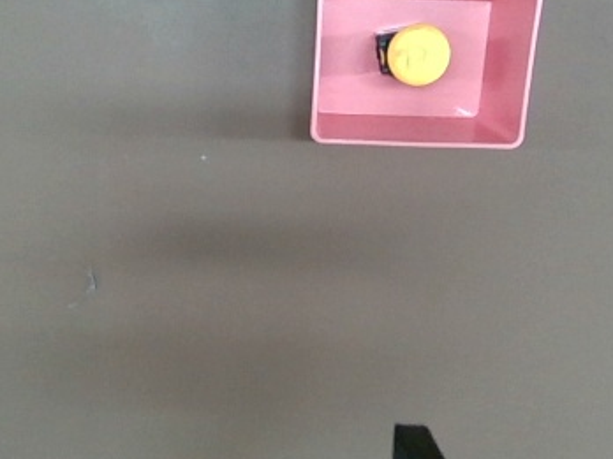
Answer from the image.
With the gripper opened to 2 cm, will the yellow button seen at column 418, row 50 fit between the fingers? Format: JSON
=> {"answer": false}
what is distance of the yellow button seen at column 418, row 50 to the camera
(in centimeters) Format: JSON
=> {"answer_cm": 42.8}
